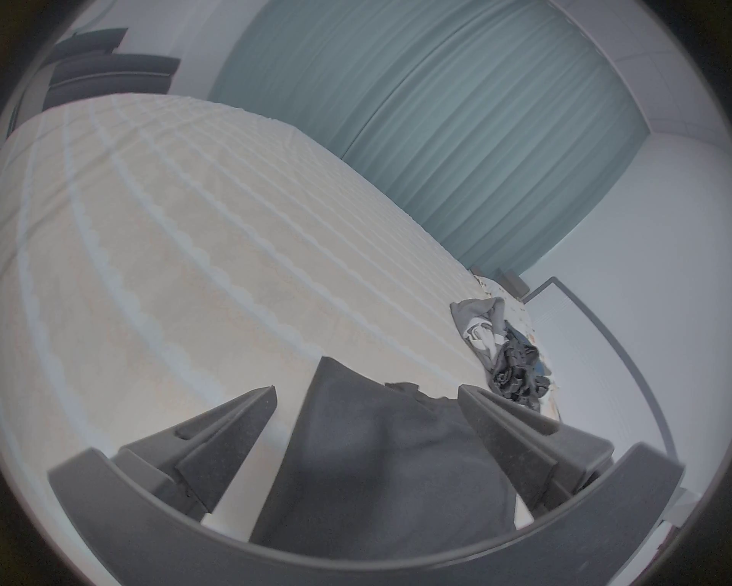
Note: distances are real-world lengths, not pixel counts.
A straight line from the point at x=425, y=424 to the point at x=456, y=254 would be 151.8 cm long.
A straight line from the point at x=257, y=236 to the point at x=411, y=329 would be 25.1 cm long.
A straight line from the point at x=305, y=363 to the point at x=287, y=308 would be 5.7 cm long.
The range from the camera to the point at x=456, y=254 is 146.1 cm.
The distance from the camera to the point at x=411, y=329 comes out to 30.0 cm.
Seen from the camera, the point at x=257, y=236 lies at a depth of 21.4 cm.
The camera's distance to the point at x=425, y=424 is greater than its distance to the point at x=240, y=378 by 4.9 cm.
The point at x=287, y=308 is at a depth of 18.2 cm.
